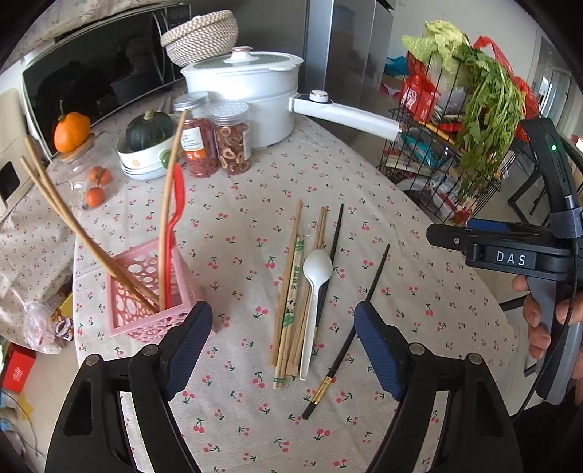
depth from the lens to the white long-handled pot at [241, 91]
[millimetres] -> About 296 millimetres.
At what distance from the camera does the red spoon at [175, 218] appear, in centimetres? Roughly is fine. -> About 17 centimetres.
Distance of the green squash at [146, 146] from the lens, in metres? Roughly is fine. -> About 0.32 metres.
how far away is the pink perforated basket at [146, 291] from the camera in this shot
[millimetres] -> About 190 millimetres.
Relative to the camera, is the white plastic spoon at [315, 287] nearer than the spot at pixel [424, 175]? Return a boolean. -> True
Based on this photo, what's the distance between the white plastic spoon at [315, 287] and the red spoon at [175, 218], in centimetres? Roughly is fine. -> About 17 centimetres.
